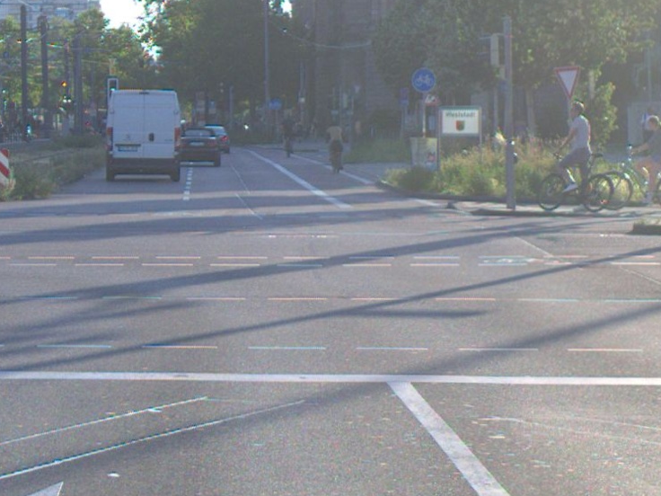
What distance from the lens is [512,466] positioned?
44.8 ft

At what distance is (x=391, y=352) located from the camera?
20359mm

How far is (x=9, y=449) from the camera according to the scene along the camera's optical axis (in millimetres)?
13928

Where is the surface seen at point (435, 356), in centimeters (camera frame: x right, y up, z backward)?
(68, -70, -2011)

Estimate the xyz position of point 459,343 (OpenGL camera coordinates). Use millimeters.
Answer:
(880, -650, -21196)

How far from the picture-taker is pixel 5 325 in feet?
74.1

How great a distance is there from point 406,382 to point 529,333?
4.29 meters

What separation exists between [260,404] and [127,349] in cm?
387

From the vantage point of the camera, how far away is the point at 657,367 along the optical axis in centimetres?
1939

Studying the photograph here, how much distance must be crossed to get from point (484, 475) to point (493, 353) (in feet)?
23.4

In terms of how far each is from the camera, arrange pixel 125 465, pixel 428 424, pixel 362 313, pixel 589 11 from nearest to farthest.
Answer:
pixel 125 465, pixel 428 424, pixel 362 313, pixel 589 11

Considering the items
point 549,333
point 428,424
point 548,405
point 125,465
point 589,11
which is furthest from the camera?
point 589,11

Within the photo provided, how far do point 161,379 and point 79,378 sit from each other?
478 mm

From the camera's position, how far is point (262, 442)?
14561mm

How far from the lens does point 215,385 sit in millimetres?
17677

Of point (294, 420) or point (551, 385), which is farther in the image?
point (551, 385)

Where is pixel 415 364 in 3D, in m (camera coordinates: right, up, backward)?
(0.53, -0.72, -19.28)

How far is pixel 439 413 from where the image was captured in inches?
634

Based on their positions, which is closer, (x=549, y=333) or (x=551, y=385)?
(x=551, y=385)

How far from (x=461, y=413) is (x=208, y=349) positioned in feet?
14.9

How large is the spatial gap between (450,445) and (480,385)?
130 inches

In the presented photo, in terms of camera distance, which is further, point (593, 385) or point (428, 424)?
point (593, 385)

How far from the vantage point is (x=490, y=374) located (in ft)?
61.4
